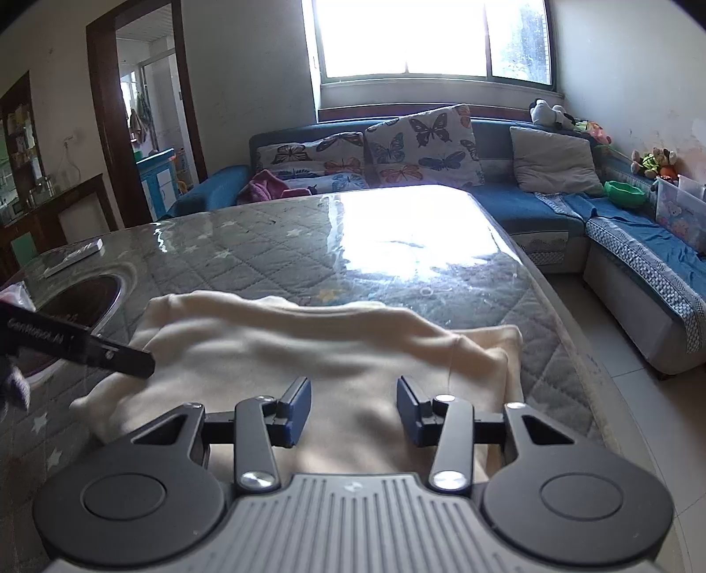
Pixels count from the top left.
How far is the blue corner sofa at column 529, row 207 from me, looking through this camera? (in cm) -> 134.9
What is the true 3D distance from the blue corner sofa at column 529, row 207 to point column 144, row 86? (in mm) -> 4175
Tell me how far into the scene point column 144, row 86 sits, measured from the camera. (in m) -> 2.638
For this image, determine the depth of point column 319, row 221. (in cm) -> 46.4
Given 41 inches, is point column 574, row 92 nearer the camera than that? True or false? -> False
